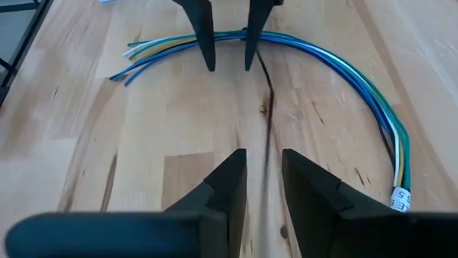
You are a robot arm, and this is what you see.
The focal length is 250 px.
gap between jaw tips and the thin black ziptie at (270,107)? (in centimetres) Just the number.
13.0
